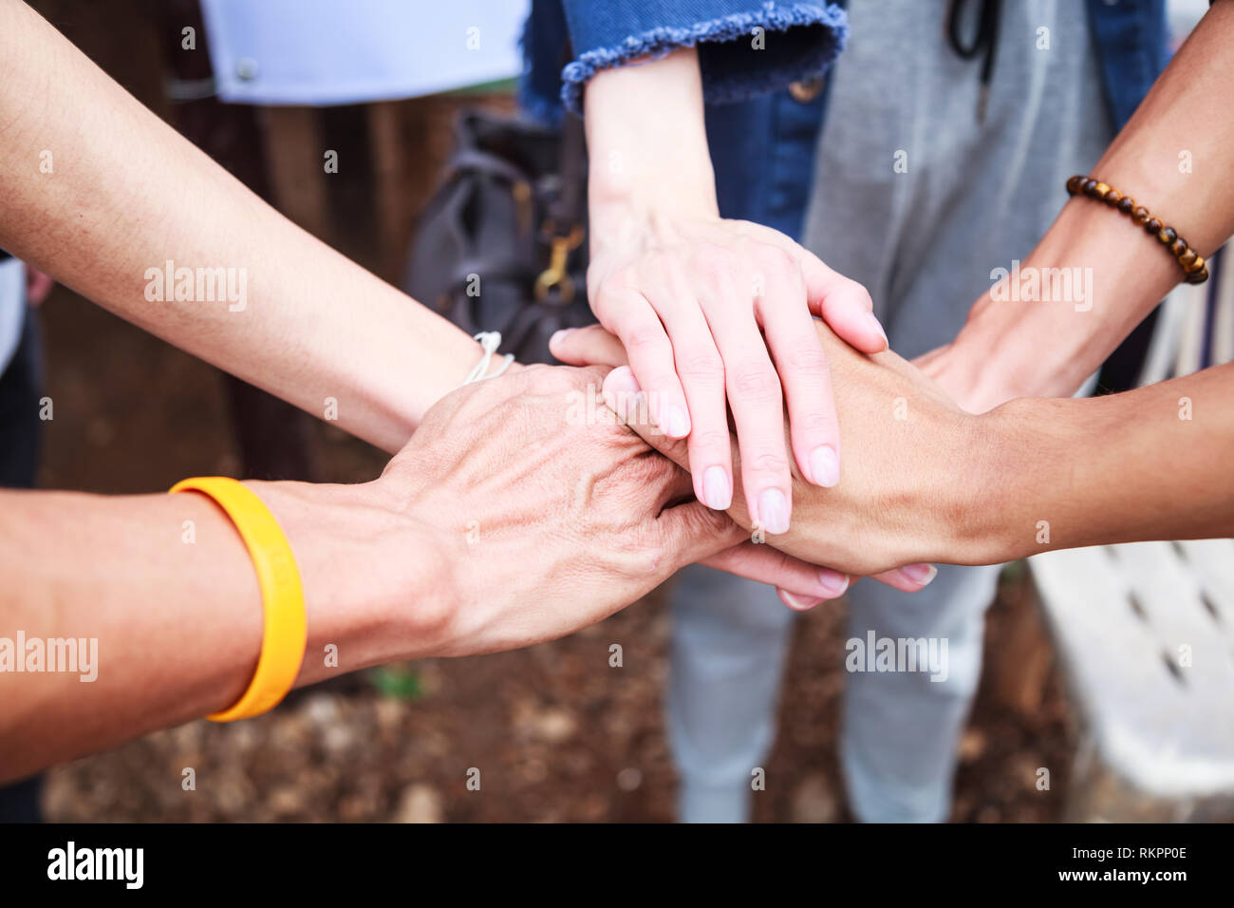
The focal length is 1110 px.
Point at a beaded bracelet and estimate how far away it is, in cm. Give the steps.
Position in the image: (1144, 221)
Endpoints: (1077, 175), (1207, 272)
Span in the image = √((1207 − 1077)² + (272 − 175)²) = 162 px
Actual span ≈ 6.4 cm
Distance = focal length × actual span / span in the image = 1110 × 6.4 / 162 = 43.9 cm
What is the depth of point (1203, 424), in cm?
36.4
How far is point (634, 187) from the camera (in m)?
0.46
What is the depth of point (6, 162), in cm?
39.1
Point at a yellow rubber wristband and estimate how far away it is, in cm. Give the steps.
Position in the image: (271, 595)
Endpoints: (245, 485), (279, 701)
Span in the image = √((279 − 245)² + (701 − 485)²) = 219 px
Actual span ≈ 6.4 cm
Distance = focal length × actual span / span in the image = 1110 × 6.4 / 219 = 32.4 cm
